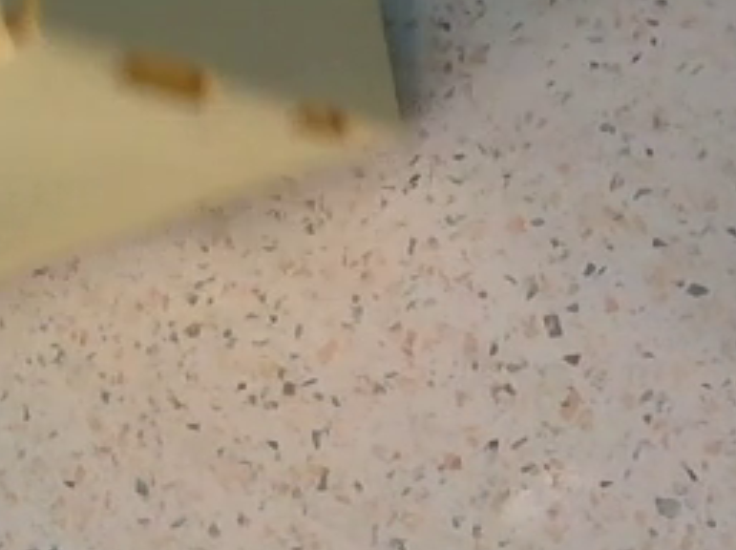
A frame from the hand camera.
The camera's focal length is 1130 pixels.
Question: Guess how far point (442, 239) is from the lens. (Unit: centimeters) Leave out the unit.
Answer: 22.8

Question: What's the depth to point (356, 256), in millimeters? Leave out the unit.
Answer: 237

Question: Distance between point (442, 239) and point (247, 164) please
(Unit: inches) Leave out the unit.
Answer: 1.6

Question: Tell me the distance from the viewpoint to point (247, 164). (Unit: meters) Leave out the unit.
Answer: 0.217

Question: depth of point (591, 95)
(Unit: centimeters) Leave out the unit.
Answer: 21.9

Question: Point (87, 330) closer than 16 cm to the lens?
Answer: nope

